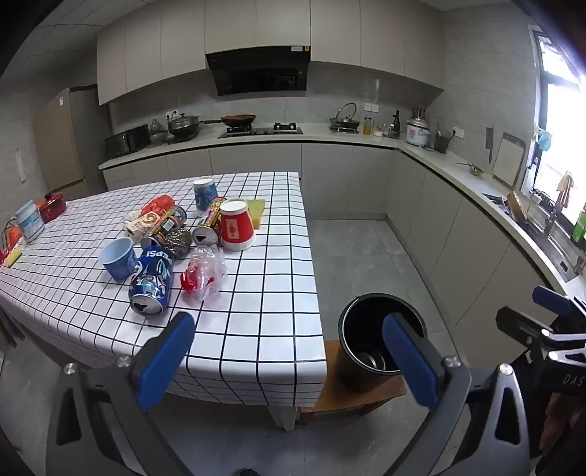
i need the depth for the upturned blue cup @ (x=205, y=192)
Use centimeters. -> ~49.0 cm
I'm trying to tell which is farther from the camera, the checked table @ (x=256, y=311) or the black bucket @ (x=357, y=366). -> the black bucket
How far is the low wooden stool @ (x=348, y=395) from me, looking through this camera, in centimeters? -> ~56.3 cm
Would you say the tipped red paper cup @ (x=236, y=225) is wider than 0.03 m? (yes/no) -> yes
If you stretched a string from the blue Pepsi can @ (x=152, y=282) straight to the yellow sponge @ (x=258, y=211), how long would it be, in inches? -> ~11.3 in
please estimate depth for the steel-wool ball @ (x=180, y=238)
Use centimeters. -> ~38.6 cm
